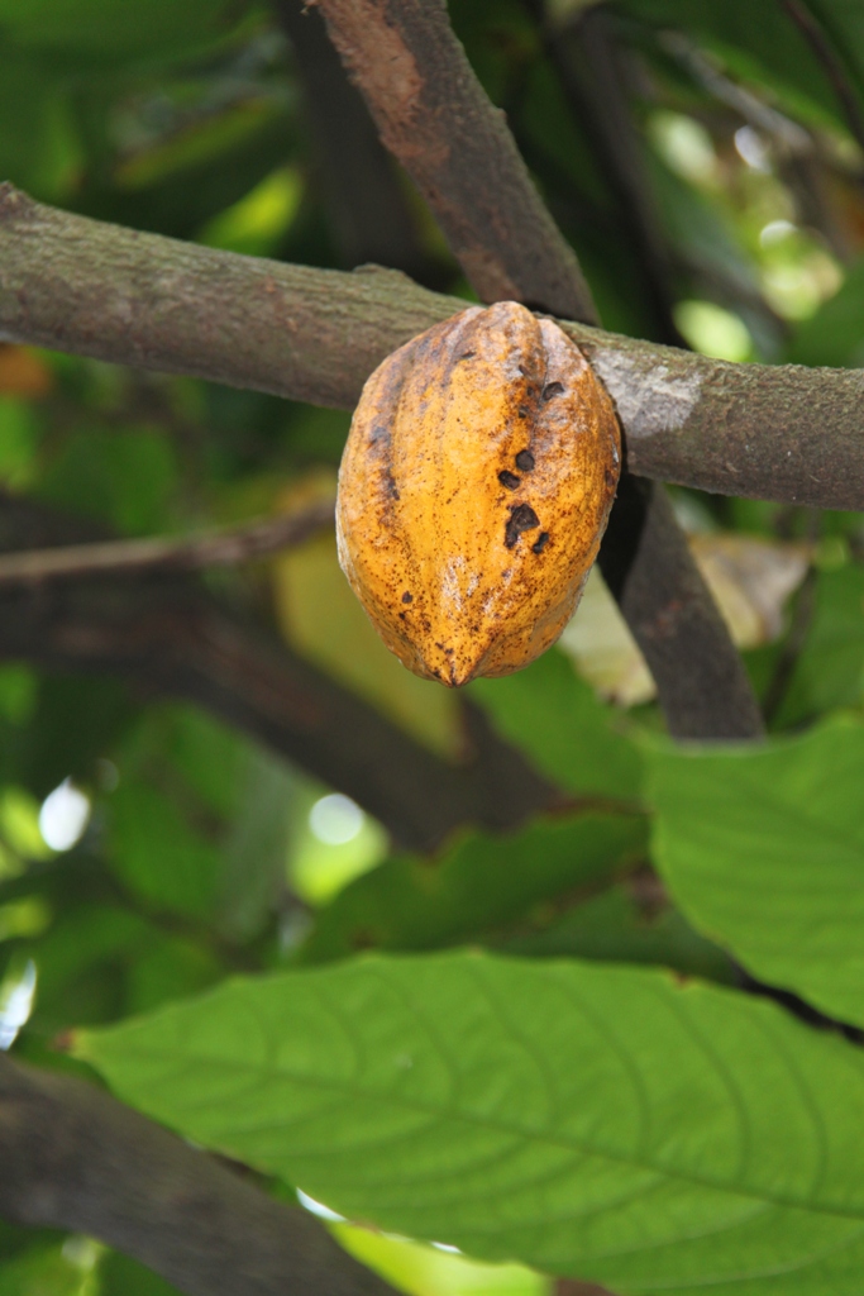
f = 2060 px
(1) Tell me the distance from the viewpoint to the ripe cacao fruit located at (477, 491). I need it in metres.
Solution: 0.741 metres.
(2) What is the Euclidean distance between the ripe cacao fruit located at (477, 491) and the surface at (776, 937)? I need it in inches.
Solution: 13.6 inches.
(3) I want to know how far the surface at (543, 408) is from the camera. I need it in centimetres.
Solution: 75.1 centimetres.
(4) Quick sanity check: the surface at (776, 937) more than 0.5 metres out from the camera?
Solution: Yes.
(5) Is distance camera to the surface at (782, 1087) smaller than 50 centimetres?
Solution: No.
